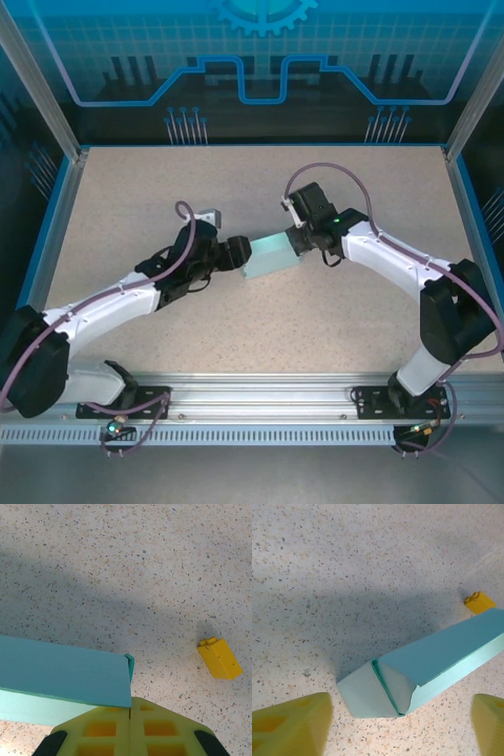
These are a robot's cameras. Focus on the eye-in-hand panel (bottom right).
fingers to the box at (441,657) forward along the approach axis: 4.4 cm.
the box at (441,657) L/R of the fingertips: Right.
